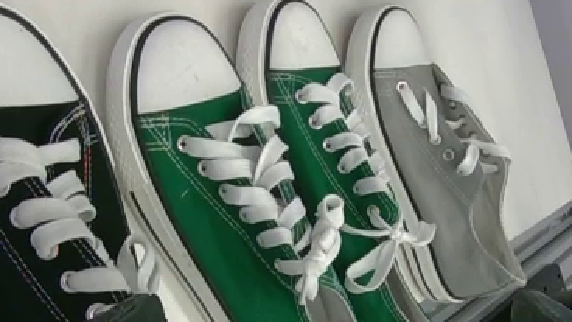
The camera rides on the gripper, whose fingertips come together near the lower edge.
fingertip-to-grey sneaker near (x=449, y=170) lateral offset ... right 9.0 cm
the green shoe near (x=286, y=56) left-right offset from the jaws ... left 3.2 cm
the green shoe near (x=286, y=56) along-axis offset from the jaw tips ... 25.6 cm
